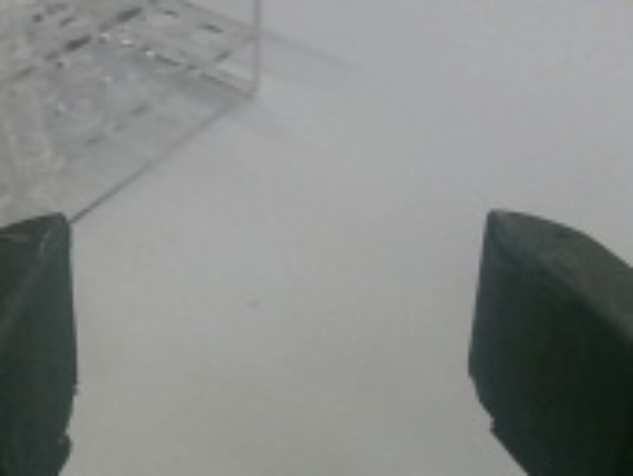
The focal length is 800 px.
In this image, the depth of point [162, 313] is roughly 25.3 cm.
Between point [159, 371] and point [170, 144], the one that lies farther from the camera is point [170, 144].
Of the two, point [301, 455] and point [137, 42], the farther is point [137, 42].
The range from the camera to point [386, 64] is 37.5 cm.
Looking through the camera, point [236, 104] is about 34.3 cm away.
